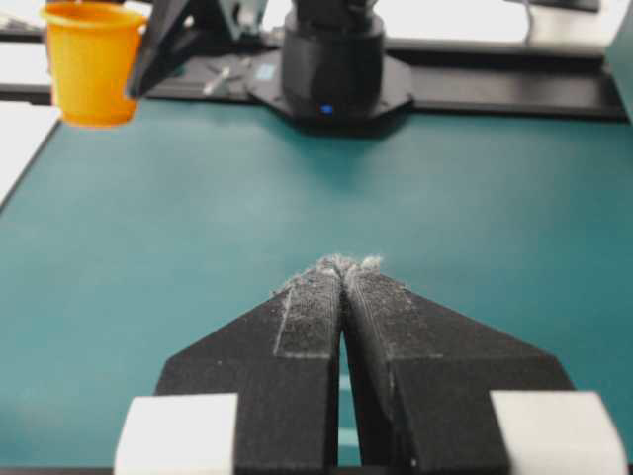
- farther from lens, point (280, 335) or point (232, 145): point (232, 145)
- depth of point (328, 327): 86 millimeters
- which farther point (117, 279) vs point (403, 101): point (403, 101)
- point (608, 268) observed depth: 536 millimeters
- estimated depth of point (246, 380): 70 millimeters
